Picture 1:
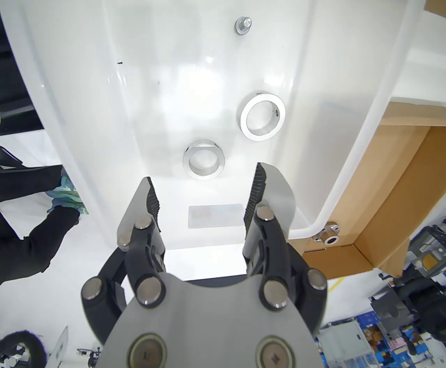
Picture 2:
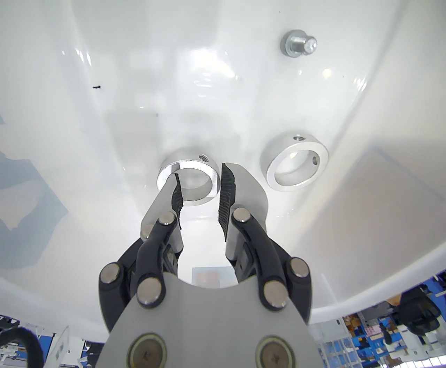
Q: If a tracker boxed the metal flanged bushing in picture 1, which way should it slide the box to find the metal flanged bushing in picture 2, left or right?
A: right
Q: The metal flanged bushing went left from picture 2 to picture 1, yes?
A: yes
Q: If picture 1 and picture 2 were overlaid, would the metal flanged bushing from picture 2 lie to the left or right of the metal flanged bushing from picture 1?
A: right
